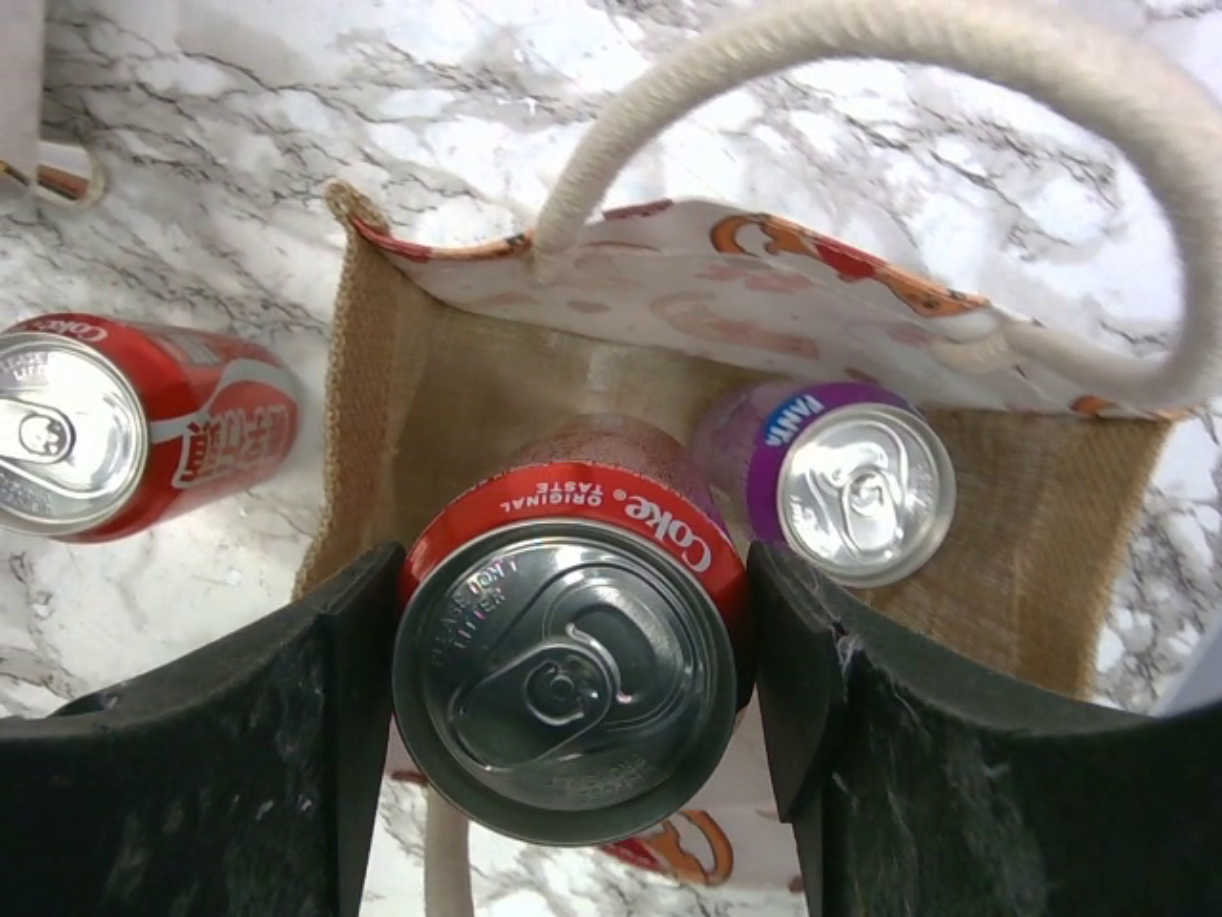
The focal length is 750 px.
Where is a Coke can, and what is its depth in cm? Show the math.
Location: (134, 421)
Edge pixels: (148, 325), (148, 524)
Size in the image = 524 - 325 = 199 px
Physical size: about 5.7 cm
Distance from the camera = focal length * physical size / size in the image = 750 * 5.7 / 199 = 21.5 cm
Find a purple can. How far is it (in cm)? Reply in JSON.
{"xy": [833, 469], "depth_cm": 22.0}
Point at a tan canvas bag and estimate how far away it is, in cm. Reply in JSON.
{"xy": [440, 390], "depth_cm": 31.4}
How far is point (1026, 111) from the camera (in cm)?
32.6
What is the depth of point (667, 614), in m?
0.114
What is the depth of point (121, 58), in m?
0.289
